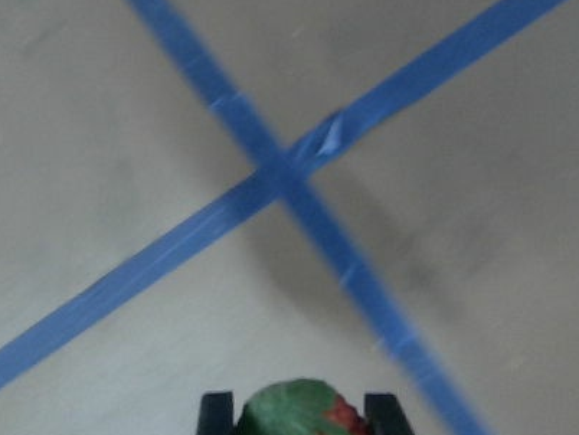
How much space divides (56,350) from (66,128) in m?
0.066

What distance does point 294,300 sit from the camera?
0.196 m

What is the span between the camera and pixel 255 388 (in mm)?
201

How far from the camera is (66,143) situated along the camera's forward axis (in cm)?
18.5

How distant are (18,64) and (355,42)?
0.093 metres

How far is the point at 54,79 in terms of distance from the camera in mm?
181

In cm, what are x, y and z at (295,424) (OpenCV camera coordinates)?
(0.1, 4.4, 14.6)

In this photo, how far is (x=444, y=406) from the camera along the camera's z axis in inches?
7.99

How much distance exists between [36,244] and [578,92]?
0.516ft

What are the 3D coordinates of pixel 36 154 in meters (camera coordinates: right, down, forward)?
(-0.072, -0.018, 0.185)

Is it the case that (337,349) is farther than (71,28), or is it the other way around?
(337,349)

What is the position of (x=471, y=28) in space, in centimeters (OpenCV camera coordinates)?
(4.9, -5.1, 18.1)

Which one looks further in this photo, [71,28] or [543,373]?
[543,373]

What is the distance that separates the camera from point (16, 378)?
0.199m

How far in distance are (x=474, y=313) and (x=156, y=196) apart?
0.097 metres

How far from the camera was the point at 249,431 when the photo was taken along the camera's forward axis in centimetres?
14.8

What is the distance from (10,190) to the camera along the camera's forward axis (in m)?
0.187

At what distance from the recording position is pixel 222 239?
19.1 cm

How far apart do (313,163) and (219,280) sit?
4.3 cm
